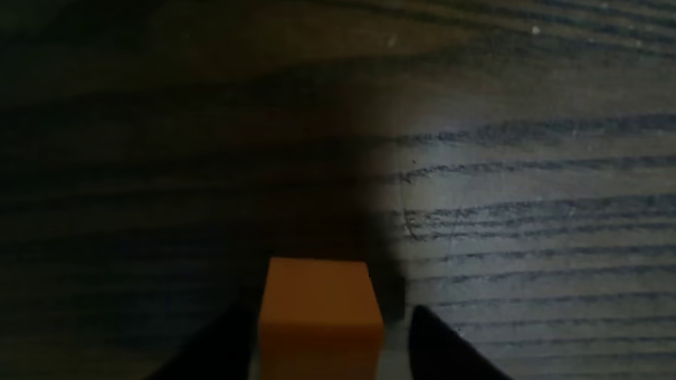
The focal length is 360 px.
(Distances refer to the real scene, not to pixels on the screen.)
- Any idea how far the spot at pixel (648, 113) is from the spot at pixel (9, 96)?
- 15.0cm
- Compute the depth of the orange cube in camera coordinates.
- 7.5cm
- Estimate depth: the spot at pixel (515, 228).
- 9.9cm
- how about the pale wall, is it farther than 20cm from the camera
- Not in this picture
